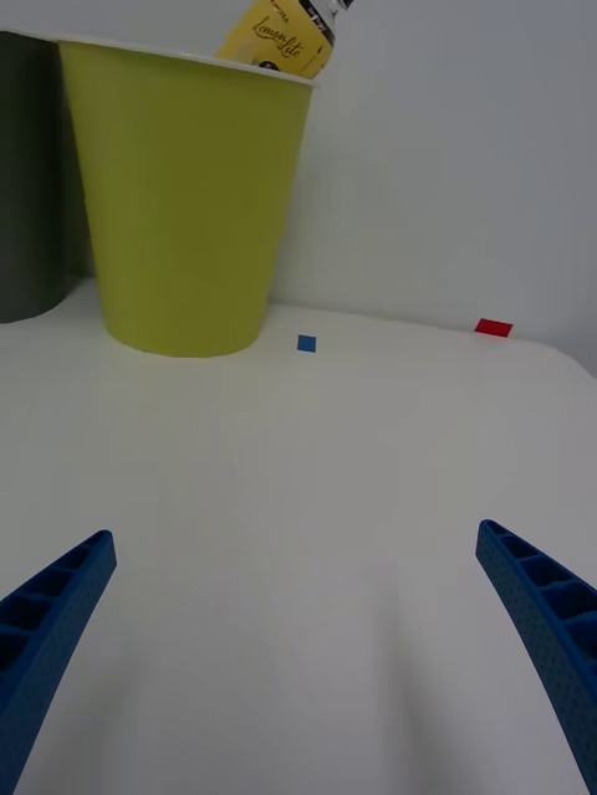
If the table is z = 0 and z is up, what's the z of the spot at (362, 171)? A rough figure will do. about 163 millimeters
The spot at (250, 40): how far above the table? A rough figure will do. about 247 millimeters
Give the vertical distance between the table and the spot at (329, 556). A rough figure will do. about 0 millimeters
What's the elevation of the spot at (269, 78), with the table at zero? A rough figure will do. about 226 millimeters
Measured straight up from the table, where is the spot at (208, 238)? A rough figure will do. about 111 millimeters
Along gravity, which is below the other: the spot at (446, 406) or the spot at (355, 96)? the spot at (446, 406)
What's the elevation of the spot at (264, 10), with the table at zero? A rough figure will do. about 266 millimeters
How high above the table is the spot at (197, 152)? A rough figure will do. about 174 millimeters
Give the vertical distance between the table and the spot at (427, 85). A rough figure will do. about 250 millimeters
